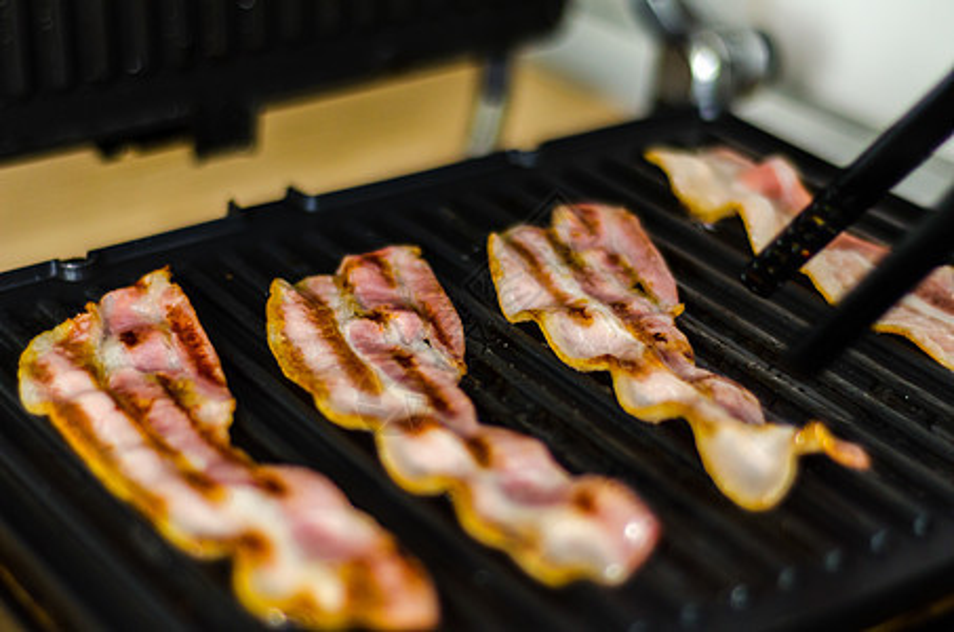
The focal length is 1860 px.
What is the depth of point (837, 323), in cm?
55.3
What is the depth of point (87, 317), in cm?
60.3
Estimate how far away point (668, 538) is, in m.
0.529
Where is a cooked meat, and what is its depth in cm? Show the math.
Position in the image: (432, 420)
Edges: (276, 281), (622, 580)
Apparent span = √((622 - 276)² + (580 - 281)²) = 457 px
Actual span ≈ 14.0 cm
Distance = focal length × actual span / apparent span = 1860 × 14.0 / 457 = 57.0 cm
